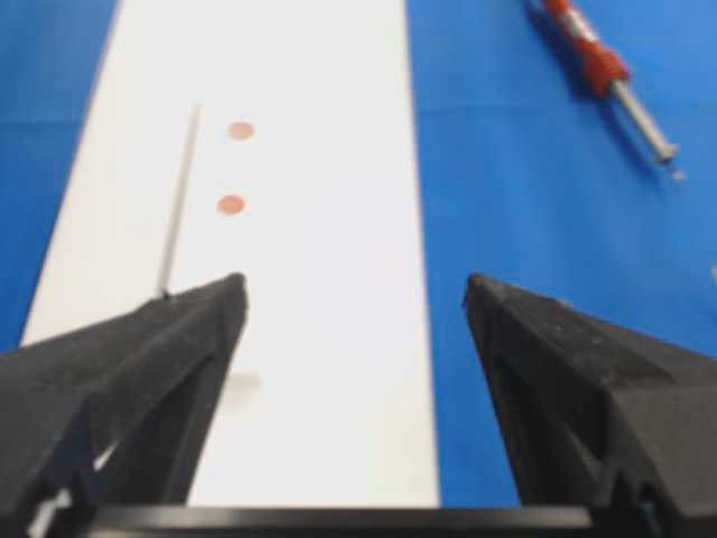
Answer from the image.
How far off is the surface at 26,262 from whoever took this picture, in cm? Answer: 41.6
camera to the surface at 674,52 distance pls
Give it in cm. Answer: 51.8
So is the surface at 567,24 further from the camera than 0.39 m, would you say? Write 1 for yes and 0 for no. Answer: 1
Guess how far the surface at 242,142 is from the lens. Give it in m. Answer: 0.443
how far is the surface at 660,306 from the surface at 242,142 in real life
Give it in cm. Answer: 26.4
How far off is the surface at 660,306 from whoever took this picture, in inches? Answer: 15.7
